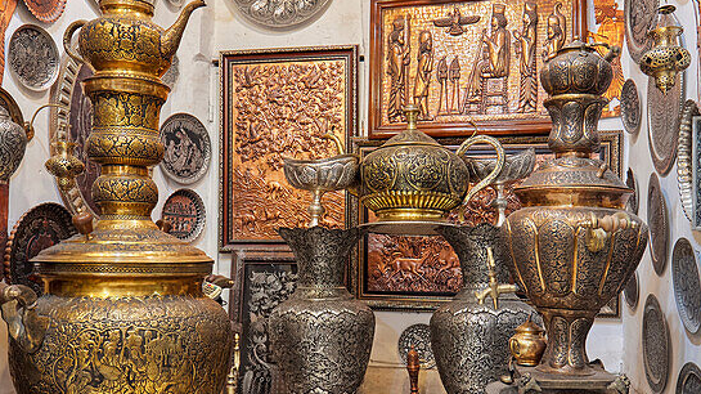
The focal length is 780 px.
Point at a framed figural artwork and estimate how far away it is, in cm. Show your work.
Pixel: (470, 56)
Edges: (367, 95), (585, 16)
Apparent span = sqrt((585 - 367)^2 + (95 - 16)^2) = 232 px
Actual span: about 63.0 cm
Depth = focal length * actual span / apparent span = 780 * 63.0 / 232 = 211.8 cm
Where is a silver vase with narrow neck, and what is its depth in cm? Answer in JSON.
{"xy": [476, 367], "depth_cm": 173.5}
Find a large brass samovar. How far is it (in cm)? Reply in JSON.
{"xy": [122, 316], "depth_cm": 135.4}
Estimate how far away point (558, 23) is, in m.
2.05
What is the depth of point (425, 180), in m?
1.67
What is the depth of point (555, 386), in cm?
128.9
